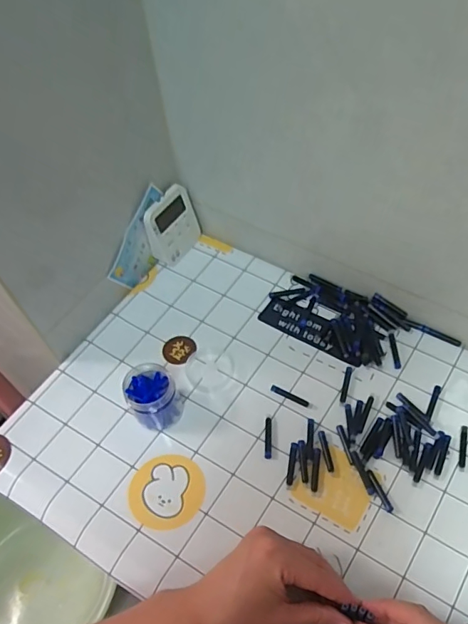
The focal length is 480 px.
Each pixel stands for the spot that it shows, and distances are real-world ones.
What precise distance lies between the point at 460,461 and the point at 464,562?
10.2 cm

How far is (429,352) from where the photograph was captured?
0.560m

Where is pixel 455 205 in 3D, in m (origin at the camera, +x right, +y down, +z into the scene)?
(0.207, -0.095, 0.462)

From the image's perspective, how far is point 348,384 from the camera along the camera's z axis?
538 mm

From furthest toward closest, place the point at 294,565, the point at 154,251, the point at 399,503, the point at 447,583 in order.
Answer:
the point at 154,251 → the point at 399,503 → the point at 447,583 → the point at 294,565

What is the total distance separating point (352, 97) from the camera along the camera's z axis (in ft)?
1.515

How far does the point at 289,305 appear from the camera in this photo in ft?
2.043

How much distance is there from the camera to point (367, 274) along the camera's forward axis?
0.587 metres

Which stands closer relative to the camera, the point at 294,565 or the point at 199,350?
the point at 294,565

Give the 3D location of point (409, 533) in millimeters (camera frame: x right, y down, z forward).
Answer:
(172, 215, 430)

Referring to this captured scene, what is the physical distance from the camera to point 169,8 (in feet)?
1.701

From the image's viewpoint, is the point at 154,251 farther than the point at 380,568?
Yes

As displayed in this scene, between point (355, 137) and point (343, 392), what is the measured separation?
0.836 feet

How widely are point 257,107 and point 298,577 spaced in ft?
1.474

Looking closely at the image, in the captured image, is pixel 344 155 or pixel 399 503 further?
pixel 344 155

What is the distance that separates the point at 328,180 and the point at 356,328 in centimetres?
16.7

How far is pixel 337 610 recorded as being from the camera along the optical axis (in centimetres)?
35.6

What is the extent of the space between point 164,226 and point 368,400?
33.7cm

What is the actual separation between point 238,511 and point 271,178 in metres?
0.372

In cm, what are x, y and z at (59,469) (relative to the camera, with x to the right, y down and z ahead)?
(-18.3, 16.7, 49.9)

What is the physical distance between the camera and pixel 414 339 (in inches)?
22.50

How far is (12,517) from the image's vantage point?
1129 millimetres

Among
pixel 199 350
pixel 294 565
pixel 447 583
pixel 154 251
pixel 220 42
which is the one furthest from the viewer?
pixel 154 251
